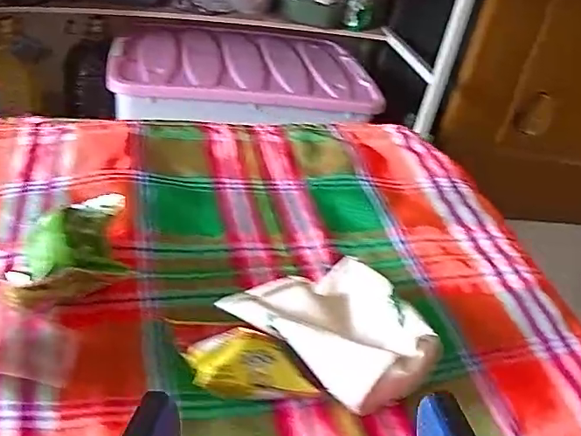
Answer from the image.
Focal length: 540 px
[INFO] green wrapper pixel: <65, 246>
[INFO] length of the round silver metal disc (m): round silver metal disc not found
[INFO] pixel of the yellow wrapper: <248, 364>
